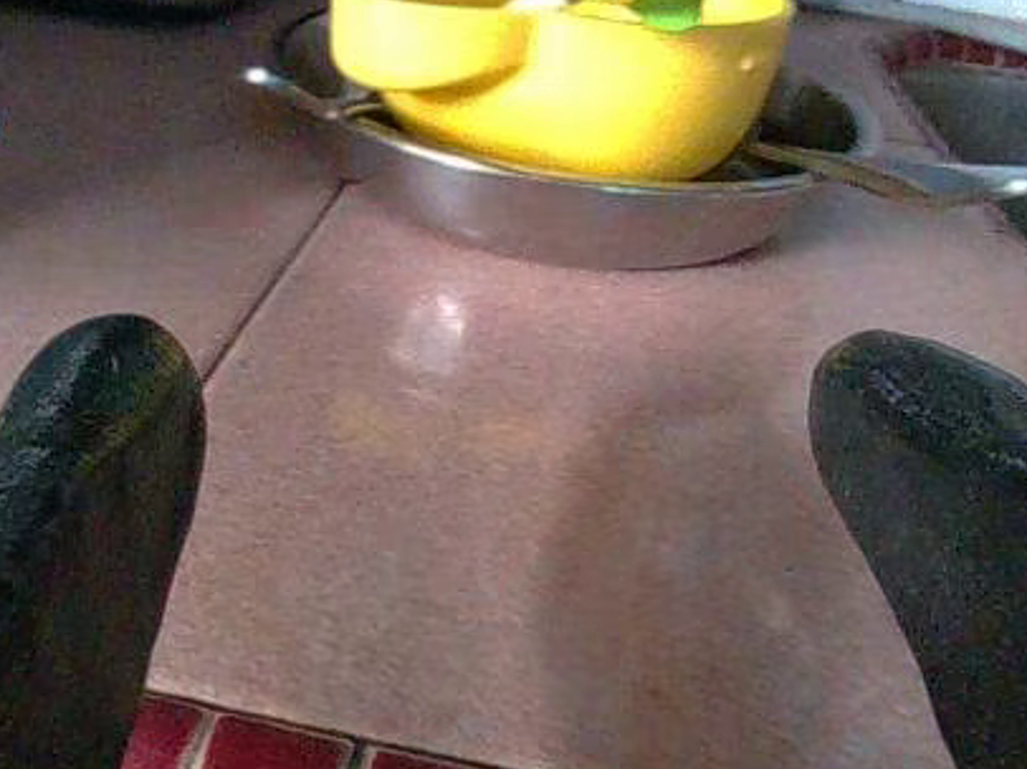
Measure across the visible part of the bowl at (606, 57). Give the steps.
Actual size ≈ 10.7 cm
Edge pixels: (332, 23), (773, 79)
Size in pixels = √((773 - 332)² + (79 - 23)²) = 445 px
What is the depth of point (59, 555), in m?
0.065
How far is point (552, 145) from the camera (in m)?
0.233
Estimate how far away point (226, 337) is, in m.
0.208
